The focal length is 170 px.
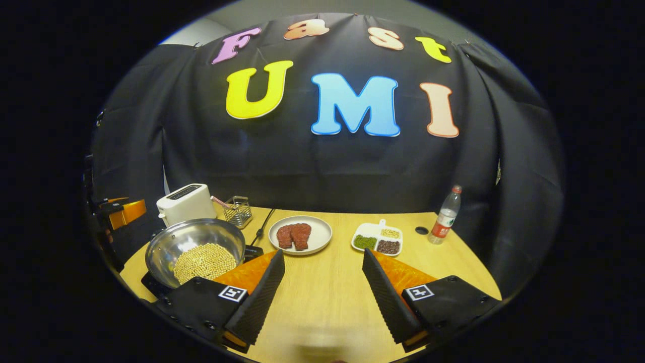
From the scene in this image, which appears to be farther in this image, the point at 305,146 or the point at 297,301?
the point at 305,146

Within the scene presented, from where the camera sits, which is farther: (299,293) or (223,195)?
(223,195)

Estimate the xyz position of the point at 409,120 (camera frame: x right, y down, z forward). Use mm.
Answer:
(356, -309, 558)

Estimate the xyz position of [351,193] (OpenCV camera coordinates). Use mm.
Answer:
(120, 40, 686)

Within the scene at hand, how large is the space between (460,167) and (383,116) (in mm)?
477

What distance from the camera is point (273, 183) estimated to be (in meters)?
0.701

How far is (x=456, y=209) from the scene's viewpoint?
37.5 cm

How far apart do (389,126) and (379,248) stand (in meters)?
0.517

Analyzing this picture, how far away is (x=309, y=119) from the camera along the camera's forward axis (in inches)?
23.53

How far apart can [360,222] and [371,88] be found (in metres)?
0.620

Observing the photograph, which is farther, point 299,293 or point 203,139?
point 203,139

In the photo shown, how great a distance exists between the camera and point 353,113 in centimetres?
57.5

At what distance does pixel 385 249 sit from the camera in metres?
0.428

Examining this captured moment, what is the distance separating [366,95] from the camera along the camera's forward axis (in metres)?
0.544

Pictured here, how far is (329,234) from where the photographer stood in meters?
0.515

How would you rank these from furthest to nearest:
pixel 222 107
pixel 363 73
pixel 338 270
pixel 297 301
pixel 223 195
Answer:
pixel 223 195
pixel 222 107
pixel 363 73
pixel 338 270
pixel 297 301

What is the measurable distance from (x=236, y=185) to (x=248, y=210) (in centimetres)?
22.0

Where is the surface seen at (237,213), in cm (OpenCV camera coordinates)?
(-31.7, 11.6, 52.7)

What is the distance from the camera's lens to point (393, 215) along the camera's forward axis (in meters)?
0.655

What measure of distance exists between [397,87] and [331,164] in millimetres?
485

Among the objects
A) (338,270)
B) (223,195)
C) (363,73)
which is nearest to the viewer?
(338,270)

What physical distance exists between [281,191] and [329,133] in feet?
1.152

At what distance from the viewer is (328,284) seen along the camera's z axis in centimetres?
32.5
